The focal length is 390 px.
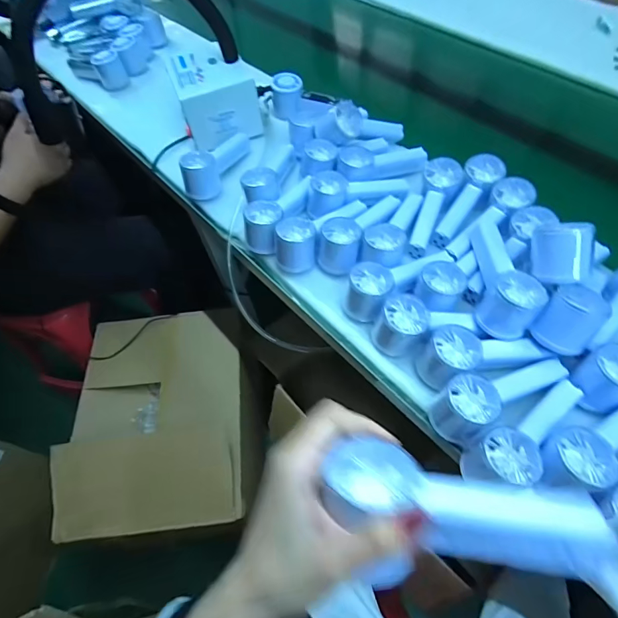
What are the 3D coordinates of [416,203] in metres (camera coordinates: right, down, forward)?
(0.156, -0.152, 0.571)

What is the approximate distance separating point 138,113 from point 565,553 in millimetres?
1014

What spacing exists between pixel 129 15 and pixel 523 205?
966 mm

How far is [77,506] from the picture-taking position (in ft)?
2.546

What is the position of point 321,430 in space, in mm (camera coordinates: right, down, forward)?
(7, 74, 239)

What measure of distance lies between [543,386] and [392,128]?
1.572 feet

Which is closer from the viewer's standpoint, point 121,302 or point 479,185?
point 479,185

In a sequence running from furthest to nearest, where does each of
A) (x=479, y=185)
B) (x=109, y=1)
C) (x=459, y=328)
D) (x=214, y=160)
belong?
(x=109, y=1) > (x=214, y=160) > (x=479, y=185) > (x=459, y=328)

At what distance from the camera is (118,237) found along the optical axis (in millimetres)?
1044

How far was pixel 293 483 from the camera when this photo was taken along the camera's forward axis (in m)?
0.222

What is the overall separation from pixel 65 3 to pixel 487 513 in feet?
4.104

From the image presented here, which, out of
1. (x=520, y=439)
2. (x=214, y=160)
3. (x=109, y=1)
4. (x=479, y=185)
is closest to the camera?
(x=520, y=439)

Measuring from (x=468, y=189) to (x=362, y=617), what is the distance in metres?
0.571

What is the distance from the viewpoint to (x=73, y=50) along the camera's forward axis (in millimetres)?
896

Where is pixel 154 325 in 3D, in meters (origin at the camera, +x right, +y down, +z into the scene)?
(-0.377, 0.041, 0.963)

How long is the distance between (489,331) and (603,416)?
138 mm

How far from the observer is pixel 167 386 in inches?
35.87

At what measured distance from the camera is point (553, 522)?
8.58 inches

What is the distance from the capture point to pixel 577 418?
1.358 ft

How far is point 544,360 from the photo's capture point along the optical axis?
43.9 cm

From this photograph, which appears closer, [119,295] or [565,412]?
[565,412]

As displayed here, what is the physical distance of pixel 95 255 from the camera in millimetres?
1007

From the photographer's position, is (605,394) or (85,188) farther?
(85,188)
